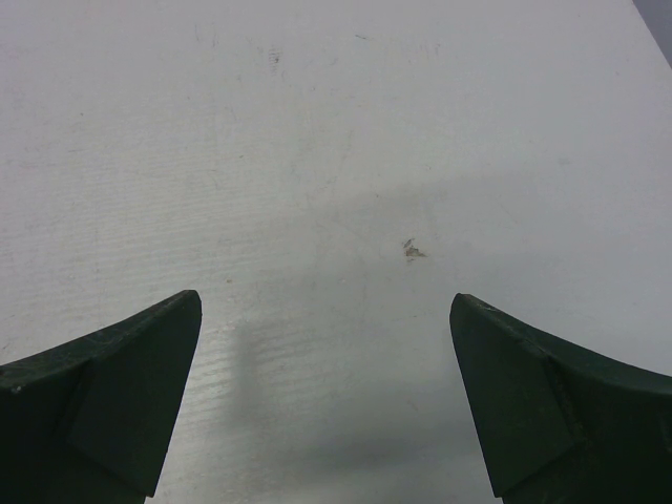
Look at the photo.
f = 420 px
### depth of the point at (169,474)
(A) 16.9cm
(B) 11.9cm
(A) 16.9cm

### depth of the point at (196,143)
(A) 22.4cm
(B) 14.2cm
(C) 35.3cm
(A) 22.4cm

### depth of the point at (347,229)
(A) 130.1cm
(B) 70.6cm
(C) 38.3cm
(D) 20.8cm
(D) 20.8cm

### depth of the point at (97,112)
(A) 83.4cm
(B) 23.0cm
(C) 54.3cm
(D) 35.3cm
(B) 23.0cm

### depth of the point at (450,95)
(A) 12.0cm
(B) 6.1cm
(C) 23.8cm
(C) 23.8cm

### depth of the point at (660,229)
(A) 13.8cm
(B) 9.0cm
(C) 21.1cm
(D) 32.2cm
(C) 21.1cm

